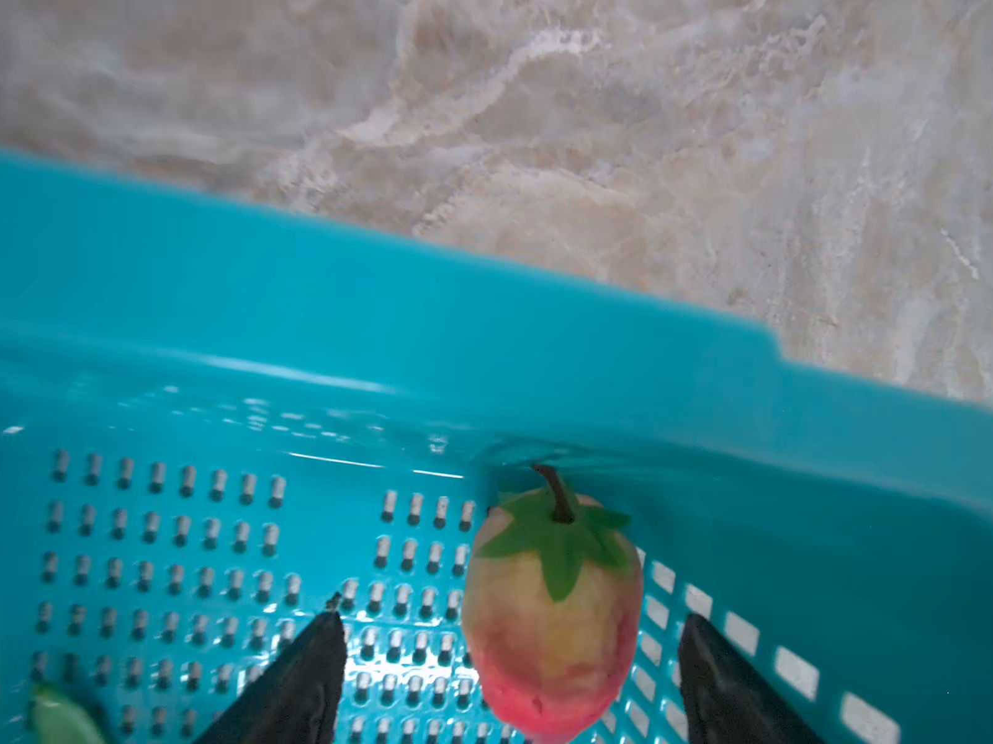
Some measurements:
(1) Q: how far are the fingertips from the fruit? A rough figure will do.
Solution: 8 mm
